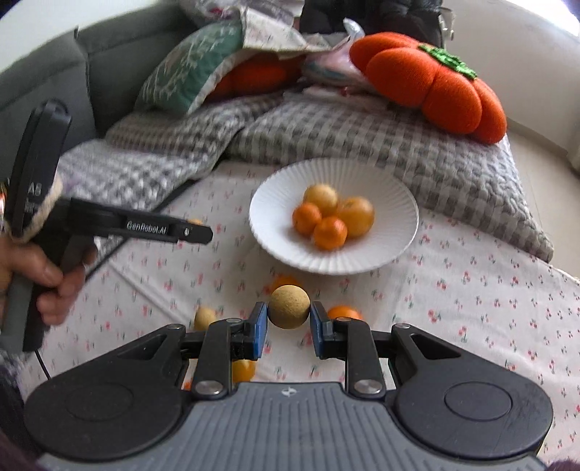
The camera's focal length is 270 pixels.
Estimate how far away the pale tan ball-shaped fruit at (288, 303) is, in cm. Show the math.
Physical span ~ 2.3 cm
Endpoints: (285, 329), (291, 285)
Span in pixels = sqrt((291 - 285)**2 + (329 - 285)**2) = 44 px
Distance = focal length * physical span / span in pixels = 270 * 2.3 / 44 = 14.1 cm
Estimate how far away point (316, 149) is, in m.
0.420
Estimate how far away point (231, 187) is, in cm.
44.1
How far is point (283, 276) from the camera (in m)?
0.288
